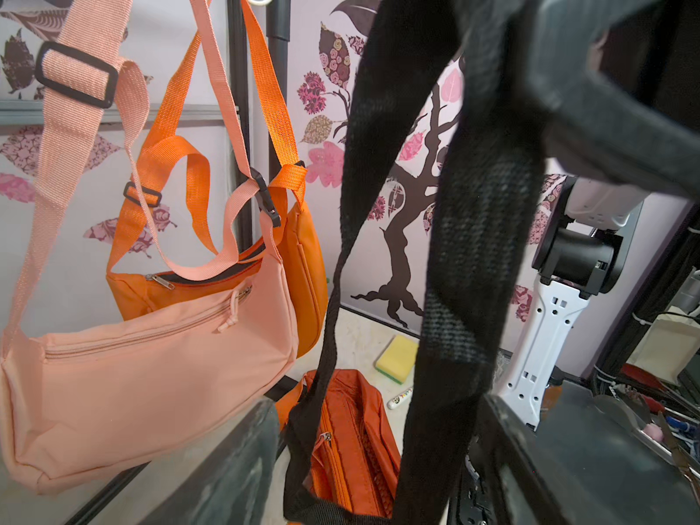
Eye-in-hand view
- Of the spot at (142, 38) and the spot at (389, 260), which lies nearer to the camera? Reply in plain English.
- Of the spot at (389, 260) and the spot at (142, 38), the one nearer the lens is the spot at (142, 38).
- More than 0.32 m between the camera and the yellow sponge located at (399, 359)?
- yes
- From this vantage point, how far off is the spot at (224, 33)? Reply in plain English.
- The spot at (224, 33) is at a depth of 0.735 m.
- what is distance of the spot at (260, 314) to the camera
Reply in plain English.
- The distance between the lens and the spot at (260, 314) is 0.388 m.
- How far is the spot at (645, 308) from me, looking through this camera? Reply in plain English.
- The spot at (645, 308) has a depth from the camera of 0.583 m.
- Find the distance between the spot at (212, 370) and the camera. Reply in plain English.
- Along the camera's viewing axis, the spot at (212, 370) is 0.334 m out.
